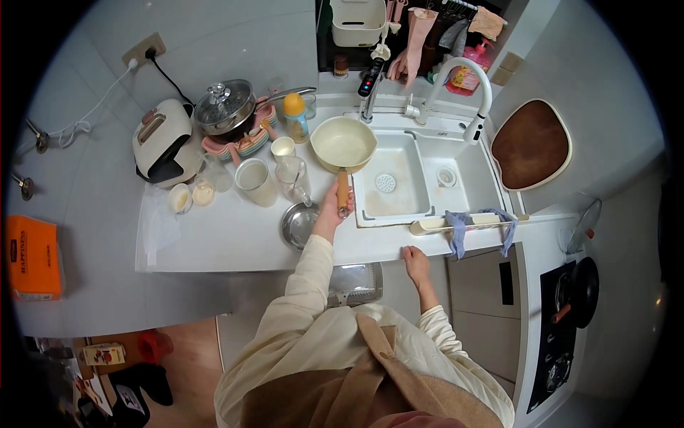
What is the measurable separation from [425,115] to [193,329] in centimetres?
174.6

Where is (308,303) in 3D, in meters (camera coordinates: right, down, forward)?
(-0.062, 0.137, 0.388)

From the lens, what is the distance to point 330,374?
8.62 inches

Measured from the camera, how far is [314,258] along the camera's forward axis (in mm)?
441

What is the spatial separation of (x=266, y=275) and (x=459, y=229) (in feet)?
4.141

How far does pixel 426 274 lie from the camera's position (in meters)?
0.518

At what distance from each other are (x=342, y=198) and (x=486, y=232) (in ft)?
1.723

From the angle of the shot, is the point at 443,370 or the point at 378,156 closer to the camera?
the point at 443,370

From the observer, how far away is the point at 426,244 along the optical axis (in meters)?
0.618

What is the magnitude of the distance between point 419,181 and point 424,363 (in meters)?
0.678

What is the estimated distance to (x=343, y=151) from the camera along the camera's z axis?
26.63 inches

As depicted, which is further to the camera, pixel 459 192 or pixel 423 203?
pixel 459 192

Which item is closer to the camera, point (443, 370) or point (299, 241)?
point (443, 370)

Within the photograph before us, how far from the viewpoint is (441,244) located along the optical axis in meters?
0.622

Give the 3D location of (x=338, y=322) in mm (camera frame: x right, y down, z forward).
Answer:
(-5, 148, 328)

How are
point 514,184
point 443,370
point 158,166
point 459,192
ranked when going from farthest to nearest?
point 459,192, point 514,184, point 158,166, point 443,370

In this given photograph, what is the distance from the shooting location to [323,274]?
1.442 feet

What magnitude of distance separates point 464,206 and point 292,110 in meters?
0.794

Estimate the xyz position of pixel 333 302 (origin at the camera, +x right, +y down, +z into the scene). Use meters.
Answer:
(-0.025, 0.235, 0.684)

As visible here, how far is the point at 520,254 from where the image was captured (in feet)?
2.136

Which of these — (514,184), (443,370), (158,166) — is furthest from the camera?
(514,184)

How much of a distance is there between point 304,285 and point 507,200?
0.805 metres

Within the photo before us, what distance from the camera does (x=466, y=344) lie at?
1.224 meters
